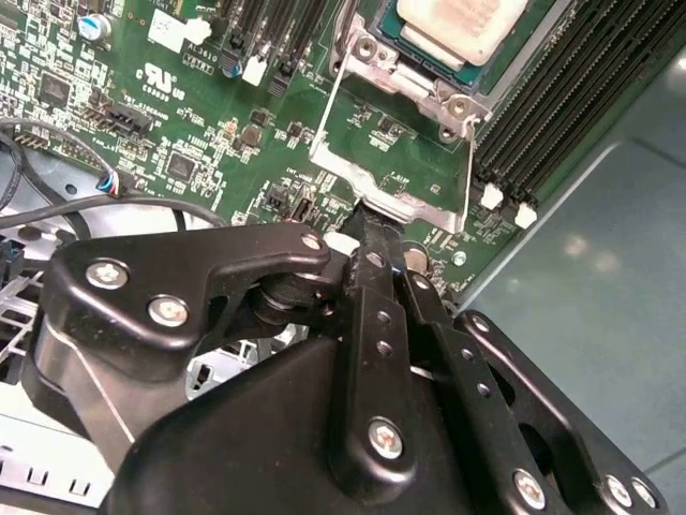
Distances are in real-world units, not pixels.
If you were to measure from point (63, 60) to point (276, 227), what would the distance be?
5.32 inches

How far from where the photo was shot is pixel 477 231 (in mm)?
220

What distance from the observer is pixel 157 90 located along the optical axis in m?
0.180

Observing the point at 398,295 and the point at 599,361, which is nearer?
the point at 398,295

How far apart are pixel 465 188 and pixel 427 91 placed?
0.156 feet

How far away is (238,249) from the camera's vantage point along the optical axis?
0.311 ft

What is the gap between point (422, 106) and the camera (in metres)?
0.181

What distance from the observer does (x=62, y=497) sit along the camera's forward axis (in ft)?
0.665

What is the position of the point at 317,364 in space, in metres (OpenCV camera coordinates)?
(-0.004, 0.020, 0.079)

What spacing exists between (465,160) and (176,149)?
13.4cm

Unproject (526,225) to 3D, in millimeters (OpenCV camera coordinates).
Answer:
(86, -14, 197)

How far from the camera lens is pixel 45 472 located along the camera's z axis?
0.194 metres

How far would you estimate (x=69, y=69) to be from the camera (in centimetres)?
17.5

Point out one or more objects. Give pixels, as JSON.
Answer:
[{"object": "cpu cover", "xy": [378, 197]}]

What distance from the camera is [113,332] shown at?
6.4 centimetres

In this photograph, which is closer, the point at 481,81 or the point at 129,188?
the point at 481,81

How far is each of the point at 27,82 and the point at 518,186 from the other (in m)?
0.220

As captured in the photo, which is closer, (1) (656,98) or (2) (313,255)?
(2) (313,255)
